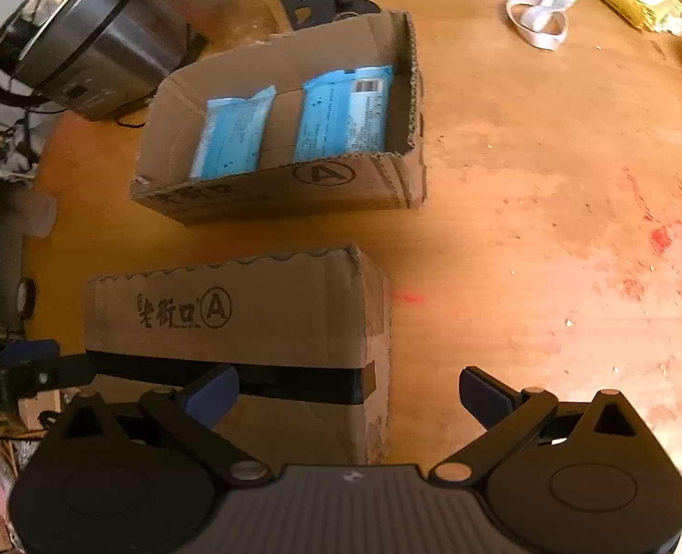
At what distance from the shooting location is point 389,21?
0.206 metres

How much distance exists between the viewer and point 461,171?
0.241m

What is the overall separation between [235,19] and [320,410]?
34.6cm

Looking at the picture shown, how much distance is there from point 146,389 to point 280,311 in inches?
4.50

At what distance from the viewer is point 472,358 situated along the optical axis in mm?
219

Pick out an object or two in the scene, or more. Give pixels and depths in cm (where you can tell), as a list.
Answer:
- closed cardboard box (239,306): 18.0 cm
- white ribbon (540,14): 21.7 cm
- open cardboard box (276,189): 22.3 cm
- grey cooker (83,57)

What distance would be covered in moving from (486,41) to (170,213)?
1.071 feet

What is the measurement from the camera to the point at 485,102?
0.243 metres

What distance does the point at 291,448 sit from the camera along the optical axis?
16.0 cm

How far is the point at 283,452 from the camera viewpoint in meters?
0.161

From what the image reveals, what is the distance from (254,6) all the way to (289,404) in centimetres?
35.3

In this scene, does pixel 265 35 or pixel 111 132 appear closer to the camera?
pixel 265 35

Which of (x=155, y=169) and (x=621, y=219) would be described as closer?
(x=621, y=219)

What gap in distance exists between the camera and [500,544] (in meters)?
0.035

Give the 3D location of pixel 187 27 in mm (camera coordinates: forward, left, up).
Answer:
(299, 178, 289)

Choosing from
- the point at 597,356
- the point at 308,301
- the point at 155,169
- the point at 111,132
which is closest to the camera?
the point at 308,301

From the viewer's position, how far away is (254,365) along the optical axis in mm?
172

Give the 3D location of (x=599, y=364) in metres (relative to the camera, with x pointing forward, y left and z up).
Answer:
(0.189, -0.180, -0.060)
